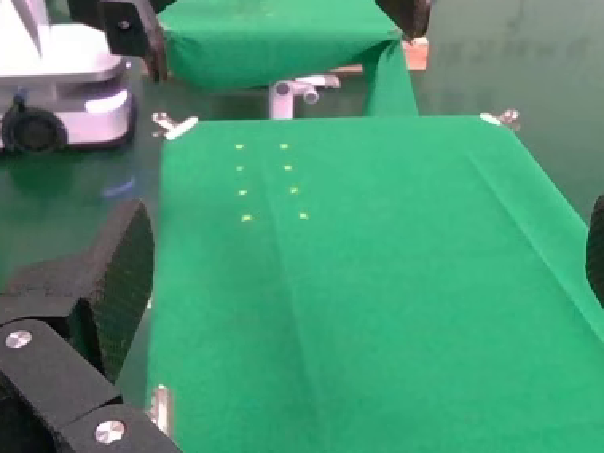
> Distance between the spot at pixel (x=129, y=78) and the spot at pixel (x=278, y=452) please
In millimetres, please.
Around 2029 millimetres.
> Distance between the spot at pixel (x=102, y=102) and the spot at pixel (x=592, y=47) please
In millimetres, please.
Around 2003 millimetres.
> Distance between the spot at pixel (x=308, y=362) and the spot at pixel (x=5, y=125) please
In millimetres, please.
Around 1556 millimetres.
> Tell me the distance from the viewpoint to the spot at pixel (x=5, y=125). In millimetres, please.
Looks like 1970 millimetres.
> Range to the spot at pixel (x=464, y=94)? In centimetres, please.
250.5 centimetres, roughly.
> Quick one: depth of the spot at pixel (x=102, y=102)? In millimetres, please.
2037 millimetres or so.
